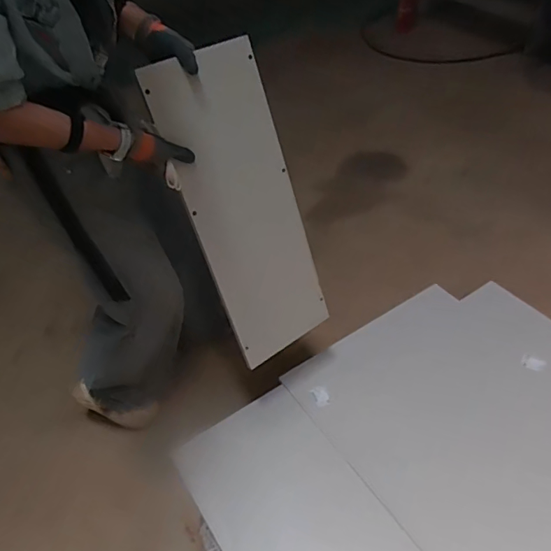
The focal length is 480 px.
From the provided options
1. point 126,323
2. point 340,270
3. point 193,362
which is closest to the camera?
point 126,323

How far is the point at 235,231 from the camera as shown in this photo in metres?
1.079

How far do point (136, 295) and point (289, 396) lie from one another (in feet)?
1.561

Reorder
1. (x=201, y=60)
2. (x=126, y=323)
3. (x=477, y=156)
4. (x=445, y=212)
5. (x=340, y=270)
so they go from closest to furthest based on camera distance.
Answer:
1. (x=201, y=60)
2. (x=126, y=323)
3. (x=340, y=270)
4. (x=445, y=212)
5. (x=477, y=156)

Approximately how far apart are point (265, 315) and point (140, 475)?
0.767 m

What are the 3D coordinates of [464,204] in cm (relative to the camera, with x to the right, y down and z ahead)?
(85.4, -32.0, 218.2)

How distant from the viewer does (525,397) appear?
1.410 m

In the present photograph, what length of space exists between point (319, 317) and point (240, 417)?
337mm

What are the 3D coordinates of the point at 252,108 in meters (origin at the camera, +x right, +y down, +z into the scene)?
(-0.051, -0.361, 1.046)

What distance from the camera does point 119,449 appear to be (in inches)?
59.18

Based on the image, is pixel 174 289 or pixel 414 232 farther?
pixel 414 232

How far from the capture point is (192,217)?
3.305ft

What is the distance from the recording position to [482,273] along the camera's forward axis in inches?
72.47

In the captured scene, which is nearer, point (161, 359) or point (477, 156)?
point (161, 359)

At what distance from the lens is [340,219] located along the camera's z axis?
2107 mm

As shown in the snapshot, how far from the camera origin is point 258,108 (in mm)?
1059

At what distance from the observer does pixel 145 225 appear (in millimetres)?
1149

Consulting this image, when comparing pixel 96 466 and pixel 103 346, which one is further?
pixel 96 466

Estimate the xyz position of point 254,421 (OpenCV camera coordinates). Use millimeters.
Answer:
(-55, 381, 1257)

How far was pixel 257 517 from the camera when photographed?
111.2 centimetres

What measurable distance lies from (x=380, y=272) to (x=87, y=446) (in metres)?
1.199

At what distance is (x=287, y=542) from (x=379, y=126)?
2.231 meters

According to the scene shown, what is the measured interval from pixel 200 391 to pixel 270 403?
0.435 m
